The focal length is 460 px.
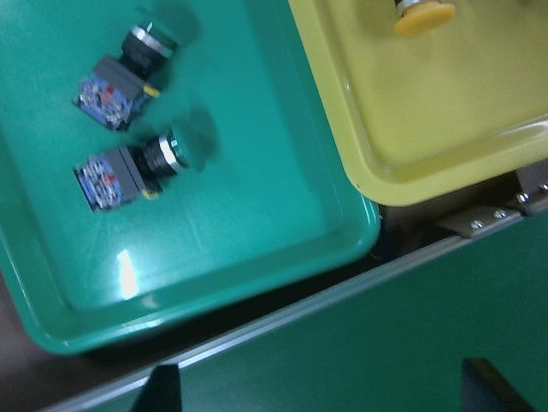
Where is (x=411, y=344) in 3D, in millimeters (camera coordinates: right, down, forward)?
(79, 80, 265)

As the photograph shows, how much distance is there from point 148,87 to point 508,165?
0.236 metres

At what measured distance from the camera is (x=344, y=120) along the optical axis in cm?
29.2

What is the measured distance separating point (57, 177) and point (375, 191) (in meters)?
0.221

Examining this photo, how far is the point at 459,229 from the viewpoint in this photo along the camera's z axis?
0.915ft

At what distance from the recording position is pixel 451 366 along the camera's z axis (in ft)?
0.871

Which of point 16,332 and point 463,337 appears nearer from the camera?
point 463,337

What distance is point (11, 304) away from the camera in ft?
1.119

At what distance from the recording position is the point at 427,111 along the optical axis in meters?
0.318

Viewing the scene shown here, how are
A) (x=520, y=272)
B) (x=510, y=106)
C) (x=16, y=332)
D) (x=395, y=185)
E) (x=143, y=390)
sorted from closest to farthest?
(x=143, y=390), (x=520, y=272), (x=395, y=185), (x=510, y=106), (x=16, y=332)

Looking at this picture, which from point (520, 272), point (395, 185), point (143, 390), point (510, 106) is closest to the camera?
point (143, 390)

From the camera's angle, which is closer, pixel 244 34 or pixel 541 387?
pixel 541 387

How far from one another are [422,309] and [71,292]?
0.796 ft

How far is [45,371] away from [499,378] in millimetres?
328

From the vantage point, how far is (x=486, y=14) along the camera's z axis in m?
0.310

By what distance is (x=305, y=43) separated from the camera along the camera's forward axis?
0.946ft

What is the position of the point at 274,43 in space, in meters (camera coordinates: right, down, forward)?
(0.000, -0.111, 0.316)

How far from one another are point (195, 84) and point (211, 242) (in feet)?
0.364

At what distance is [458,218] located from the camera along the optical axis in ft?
1.004

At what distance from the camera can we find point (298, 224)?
1.073 feet

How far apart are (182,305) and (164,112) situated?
133 mm

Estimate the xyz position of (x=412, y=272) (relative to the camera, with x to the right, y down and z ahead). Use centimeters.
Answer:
(7.9, 3.8, 26.2)

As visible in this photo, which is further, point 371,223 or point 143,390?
point 371,223
